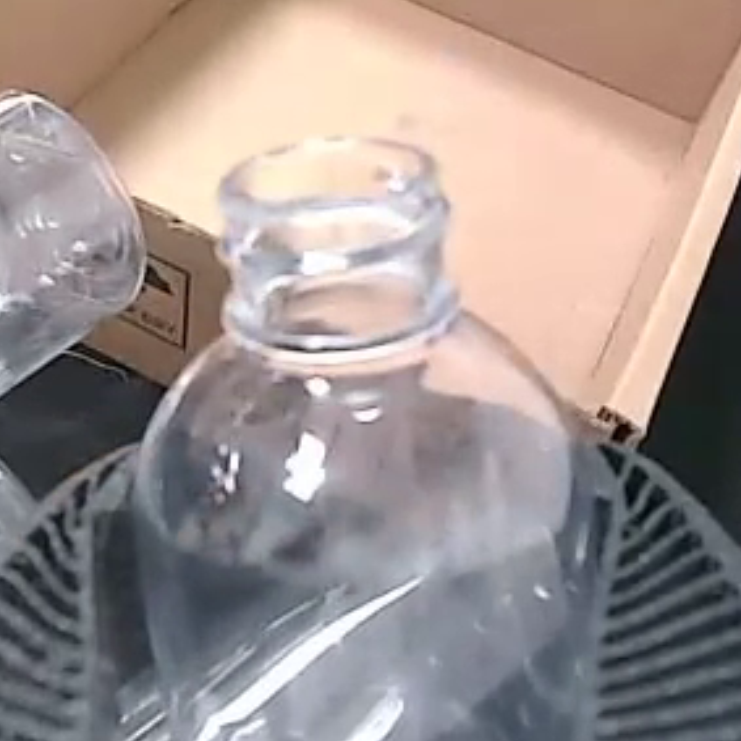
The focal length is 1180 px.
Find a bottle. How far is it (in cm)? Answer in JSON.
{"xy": [367, 527], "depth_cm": 10.5}
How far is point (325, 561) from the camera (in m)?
0.105
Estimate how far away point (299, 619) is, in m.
0.106
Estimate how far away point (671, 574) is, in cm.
10.3
